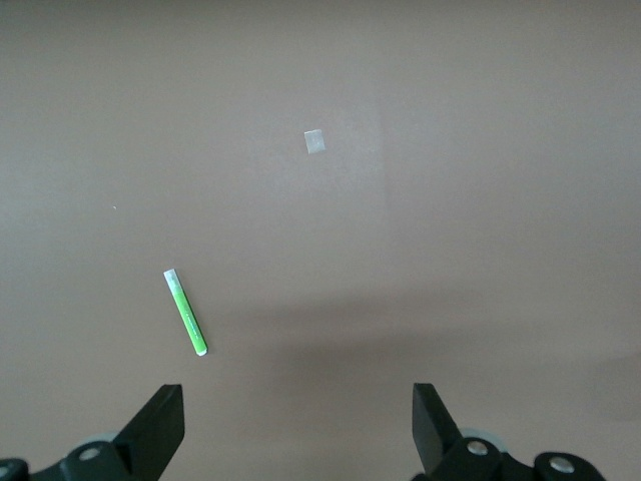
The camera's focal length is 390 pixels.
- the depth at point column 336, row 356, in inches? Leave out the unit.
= 22.0
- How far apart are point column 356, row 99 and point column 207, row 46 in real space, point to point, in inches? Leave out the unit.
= 8.6
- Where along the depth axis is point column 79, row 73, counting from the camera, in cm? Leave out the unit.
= 54.5
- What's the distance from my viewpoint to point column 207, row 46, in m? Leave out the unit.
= 0.533
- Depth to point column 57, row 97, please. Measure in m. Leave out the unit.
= 0.549
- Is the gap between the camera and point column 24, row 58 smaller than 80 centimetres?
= Yep.
